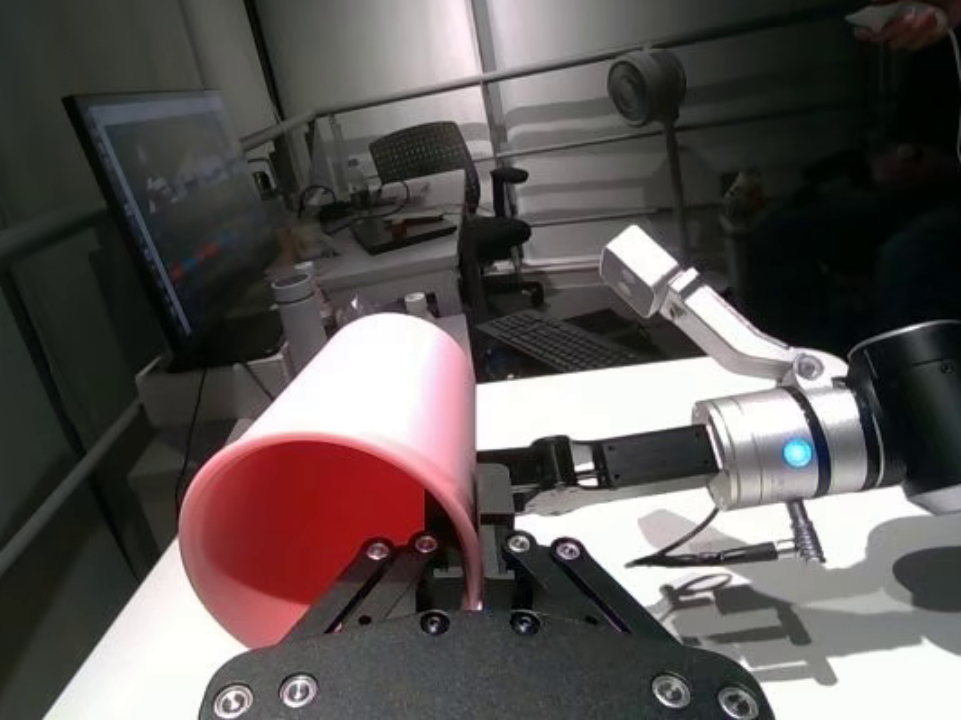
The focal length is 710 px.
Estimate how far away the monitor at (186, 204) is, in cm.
109.9
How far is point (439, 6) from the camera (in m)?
2.930
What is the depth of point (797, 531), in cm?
34.2
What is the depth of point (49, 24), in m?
1.499
